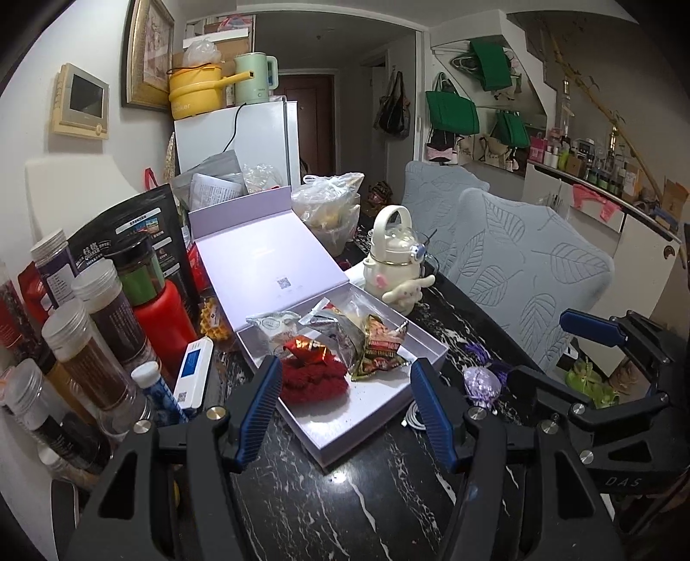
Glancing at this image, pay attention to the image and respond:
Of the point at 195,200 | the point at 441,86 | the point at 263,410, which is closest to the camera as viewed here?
the point at 263,410

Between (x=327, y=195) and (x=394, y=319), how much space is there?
0.316m

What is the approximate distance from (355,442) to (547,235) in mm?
582

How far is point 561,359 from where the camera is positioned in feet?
3.627

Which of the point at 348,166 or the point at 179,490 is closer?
the point at 179,490

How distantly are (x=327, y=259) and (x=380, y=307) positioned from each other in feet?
0.455

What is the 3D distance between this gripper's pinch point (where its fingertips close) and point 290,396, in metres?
0.204

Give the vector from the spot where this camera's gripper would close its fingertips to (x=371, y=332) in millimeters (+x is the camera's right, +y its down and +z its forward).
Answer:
(41, 23, 243)

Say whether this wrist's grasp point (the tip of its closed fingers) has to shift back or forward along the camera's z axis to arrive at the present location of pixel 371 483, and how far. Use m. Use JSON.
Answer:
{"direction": "forward", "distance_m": 0.115}

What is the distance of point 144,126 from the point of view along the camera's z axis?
1.910 feet

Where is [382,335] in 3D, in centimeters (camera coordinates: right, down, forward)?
(5.3, 5.9, 36.0)

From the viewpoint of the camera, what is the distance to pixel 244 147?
0.887m

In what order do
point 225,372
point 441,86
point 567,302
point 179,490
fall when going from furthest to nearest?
point 441,86 → point 567,302 → point 225,372 → point 179,490

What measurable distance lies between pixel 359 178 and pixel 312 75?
11.986ft

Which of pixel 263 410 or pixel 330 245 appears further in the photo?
pixel 330 245

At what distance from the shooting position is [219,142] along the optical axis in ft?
2.732

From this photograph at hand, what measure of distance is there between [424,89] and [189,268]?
2.045 metres

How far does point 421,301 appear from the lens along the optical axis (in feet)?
1.723

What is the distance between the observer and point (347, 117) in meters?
3.053

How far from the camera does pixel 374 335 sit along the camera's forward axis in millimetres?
366

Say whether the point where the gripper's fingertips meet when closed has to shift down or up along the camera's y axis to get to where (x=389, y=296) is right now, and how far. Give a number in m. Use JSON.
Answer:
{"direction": "up", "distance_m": 0.028}

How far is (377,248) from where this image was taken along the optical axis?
39.8cm

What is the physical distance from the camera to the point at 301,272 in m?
0.463

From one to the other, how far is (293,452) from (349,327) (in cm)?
19.6

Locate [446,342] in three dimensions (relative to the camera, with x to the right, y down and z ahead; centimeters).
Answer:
(17.7, 8.8, 42.7)

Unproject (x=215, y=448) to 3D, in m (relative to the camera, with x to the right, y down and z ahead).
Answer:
(-0.037, 0.045, 0.060)

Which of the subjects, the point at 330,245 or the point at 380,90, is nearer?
the point at 330,245
